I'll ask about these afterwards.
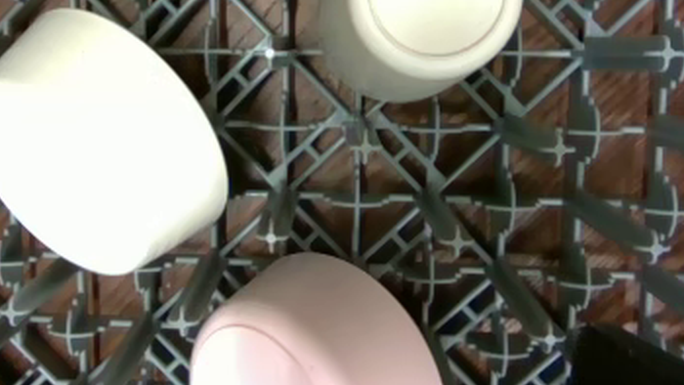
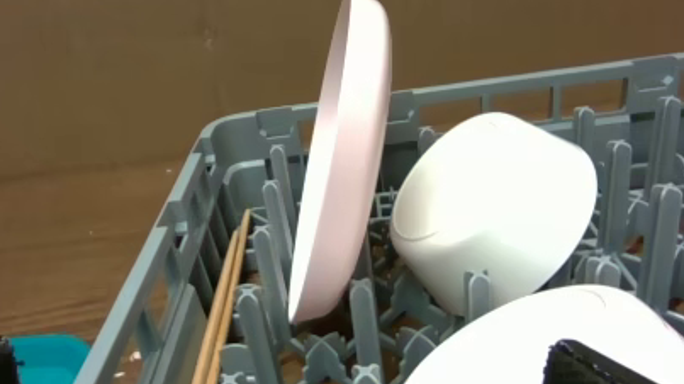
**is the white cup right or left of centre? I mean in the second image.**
Right.

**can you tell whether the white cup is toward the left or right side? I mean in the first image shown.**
Left.

